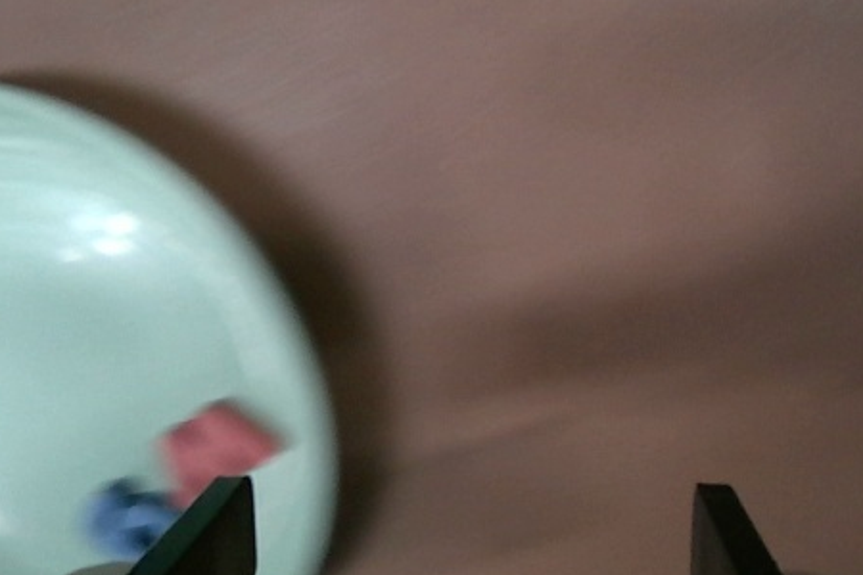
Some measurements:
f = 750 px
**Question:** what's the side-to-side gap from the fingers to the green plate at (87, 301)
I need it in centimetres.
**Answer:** 12.0 cm to the left

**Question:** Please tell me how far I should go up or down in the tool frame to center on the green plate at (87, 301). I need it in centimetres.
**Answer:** 3.8 cm up

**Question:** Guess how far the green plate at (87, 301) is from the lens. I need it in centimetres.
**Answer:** 22.2 cm

